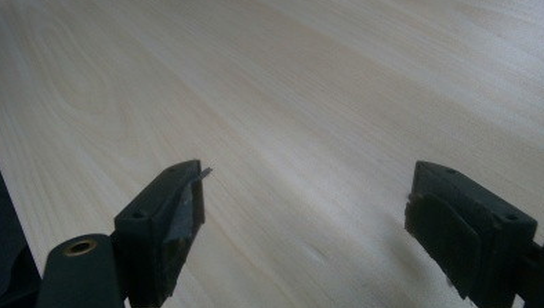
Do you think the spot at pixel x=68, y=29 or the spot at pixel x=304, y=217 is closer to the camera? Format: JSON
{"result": "spot at pixel x=304, y=217"}

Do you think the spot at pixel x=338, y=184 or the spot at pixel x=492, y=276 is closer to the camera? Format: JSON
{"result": "spot at pixel x=492, y=276"}

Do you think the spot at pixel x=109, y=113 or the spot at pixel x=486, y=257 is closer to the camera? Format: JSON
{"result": "spot at pixel x=486, y=257"}

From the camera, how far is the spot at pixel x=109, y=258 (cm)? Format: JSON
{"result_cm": 5.9}

